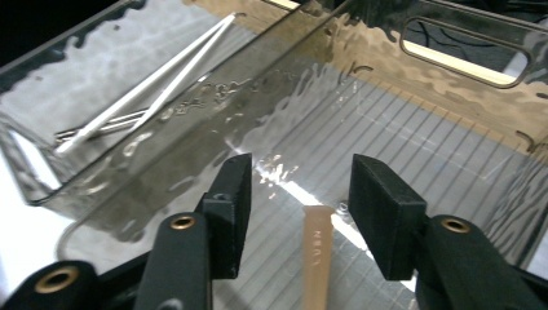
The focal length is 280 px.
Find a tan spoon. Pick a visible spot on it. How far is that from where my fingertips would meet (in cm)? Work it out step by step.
Where the fingertips would meet: at (295, 171), depth ≈ 11.2 cm
Tan spoon: at (318, 226), depth ≈ 18.9 cm
Forward = object depth - fingertip depth = 18.9 - 11.2 = 7.7 cm
Right of the fingertips ≈ 2.1 cm
Down from the fingertips ≈ 4.2 cm
Distance = sqrt(forward^2 + right^2 + down^2) = sqrt(7.7^2 + 2.1^2 + 4.2^2) = 9.0 cm
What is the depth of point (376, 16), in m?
0.221
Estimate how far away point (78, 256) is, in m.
0.137
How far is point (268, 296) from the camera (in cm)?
17.4
